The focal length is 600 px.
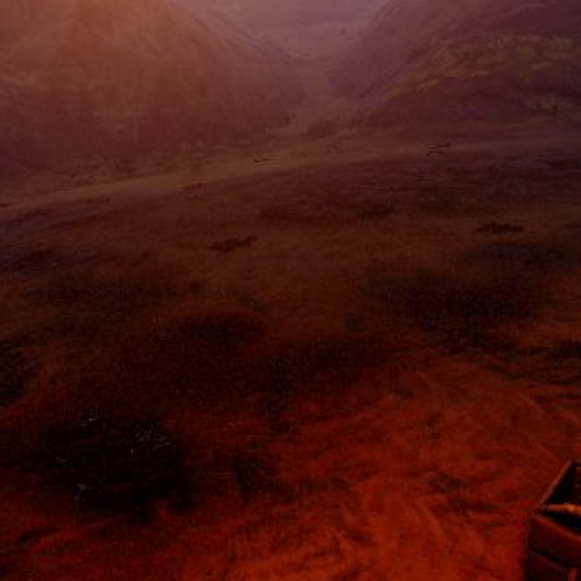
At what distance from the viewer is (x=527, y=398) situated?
404 centimetres

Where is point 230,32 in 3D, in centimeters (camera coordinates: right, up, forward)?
(-417, 1604, 4058)

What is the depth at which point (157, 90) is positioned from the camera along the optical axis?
1089 inches

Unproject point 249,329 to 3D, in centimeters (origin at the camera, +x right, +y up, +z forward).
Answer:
(-41, -39, 567)

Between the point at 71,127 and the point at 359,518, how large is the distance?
25657mm

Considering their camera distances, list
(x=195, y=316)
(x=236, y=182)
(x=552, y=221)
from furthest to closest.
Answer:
(x=236, y=182), (x=552, y=221), (x=195, y=316)

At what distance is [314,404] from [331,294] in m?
2.52

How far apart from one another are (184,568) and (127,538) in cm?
41

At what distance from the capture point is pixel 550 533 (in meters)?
2.39

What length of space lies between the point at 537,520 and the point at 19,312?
6.00 meters

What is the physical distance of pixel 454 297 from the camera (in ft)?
19.5

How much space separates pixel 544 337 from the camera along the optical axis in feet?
16.2

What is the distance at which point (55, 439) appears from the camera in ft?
12.5

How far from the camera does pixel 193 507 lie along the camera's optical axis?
3074 millimetres

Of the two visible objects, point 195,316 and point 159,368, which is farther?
point 195,316

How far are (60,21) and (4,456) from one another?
2824cm

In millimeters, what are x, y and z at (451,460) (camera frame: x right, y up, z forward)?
(874, -964, 3423)

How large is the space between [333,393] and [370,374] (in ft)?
1.24

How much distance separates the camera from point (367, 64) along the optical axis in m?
36.0

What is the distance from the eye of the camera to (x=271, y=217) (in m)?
11.2

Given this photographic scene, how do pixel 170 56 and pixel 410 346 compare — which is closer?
pixel 410 346

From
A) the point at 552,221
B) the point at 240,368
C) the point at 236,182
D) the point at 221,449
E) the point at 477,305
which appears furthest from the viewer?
the point at 236,182

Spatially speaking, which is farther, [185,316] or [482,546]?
[185,316]
